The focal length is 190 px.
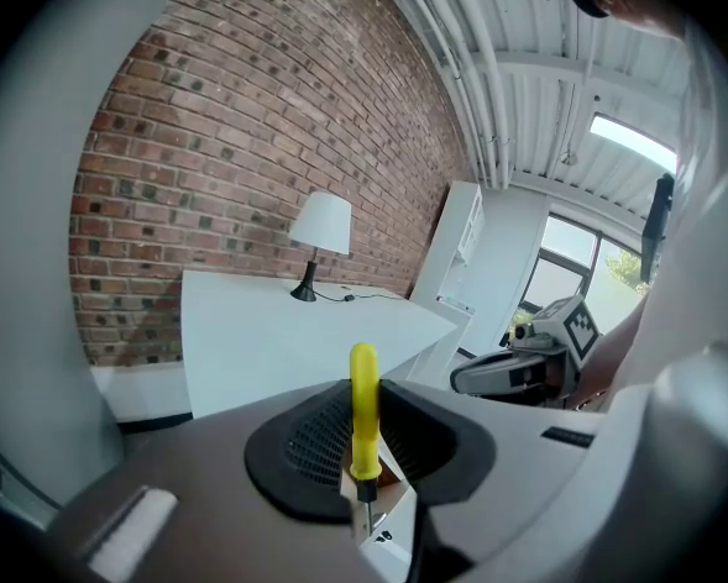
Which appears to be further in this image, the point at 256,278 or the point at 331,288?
the point at 331,288

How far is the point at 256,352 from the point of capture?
326 mm

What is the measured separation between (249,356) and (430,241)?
192.6 cm

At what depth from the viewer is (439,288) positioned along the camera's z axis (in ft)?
5.599

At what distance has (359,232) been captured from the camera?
1066 millimetres

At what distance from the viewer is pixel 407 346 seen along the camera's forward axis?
599 mm

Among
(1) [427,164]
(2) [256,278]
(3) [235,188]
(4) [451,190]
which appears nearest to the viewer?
(3) [235,188]

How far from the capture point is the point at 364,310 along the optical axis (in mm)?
793

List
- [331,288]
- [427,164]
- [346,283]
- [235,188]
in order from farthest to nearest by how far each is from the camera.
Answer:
[427,164] > [346,283] > [331,288] > [235,188]

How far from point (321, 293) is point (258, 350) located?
492 millimetres

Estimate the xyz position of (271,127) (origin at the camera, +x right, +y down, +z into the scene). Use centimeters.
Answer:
(-33.5, -59.3, 50.3)

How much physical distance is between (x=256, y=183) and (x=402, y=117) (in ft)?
3.267

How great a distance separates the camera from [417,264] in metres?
1.844

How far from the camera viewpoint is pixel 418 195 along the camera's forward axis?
1.376 metres

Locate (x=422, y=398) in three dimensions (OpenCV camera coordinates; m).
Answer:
(0.027, 0.051, 0.079)

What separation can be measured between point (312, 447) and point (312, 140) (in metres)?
0.920

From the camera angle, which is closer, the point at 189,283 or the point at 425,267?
the point at 189,283

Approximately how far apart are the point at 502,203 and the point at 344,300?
9.638ft

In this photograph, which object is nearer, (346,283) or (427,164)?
(346,283)

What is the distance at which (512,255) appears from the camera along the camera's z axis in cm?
224.1

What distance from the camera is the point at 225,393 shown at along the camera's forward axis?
0.214 metres

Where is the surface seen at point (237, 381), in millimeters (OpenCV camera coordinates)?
(-198, 142, 246)

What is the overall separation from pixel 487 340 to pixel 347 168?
9.188ft
